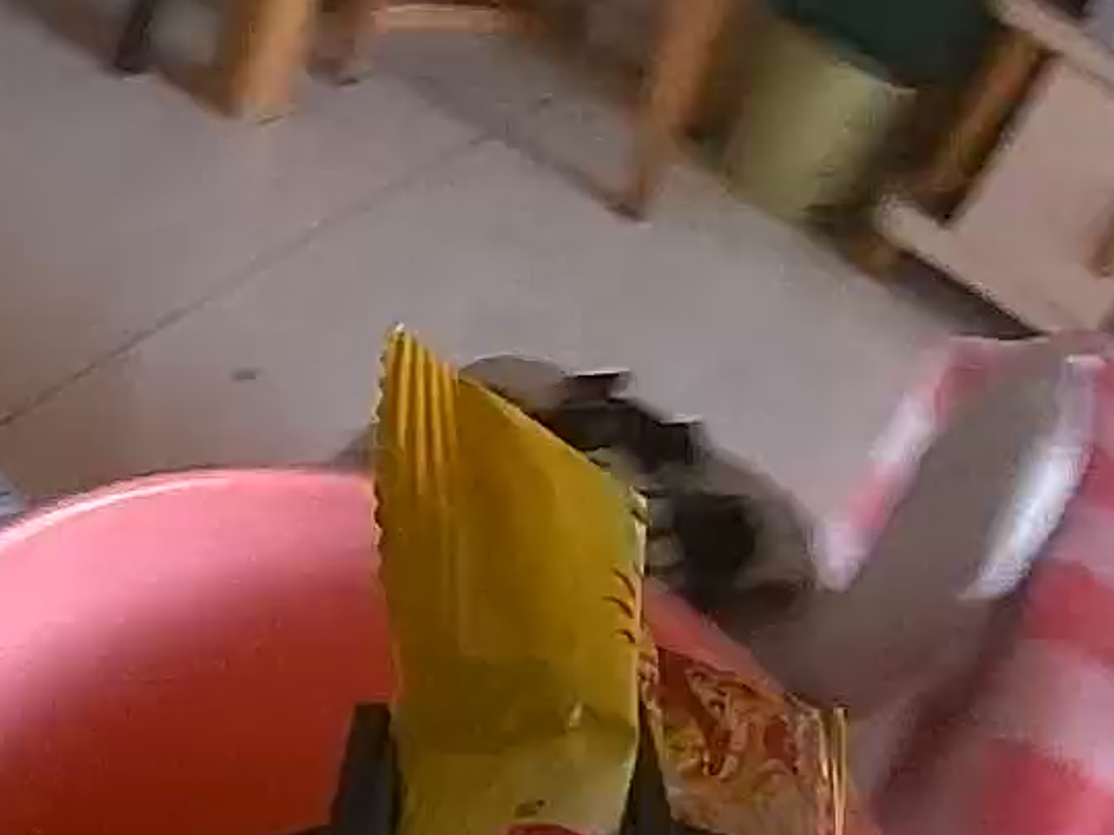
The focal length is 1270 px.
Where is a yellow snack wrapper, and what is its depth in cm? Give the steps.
Position in the image: (514, 551)
Edge pixels: (401, 787), (628, 787)
Apparent size = 628 - 401 = 227 px
Actual size ≈ 1.9 cm
Distance from the camera = focal length · actual size / apparent size = 1270 · 1.9 / 227 = 10.6 cm
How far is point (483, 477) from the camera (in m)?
0.120
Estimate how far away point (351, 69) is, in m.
1.587
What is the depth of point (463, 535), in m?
0.116
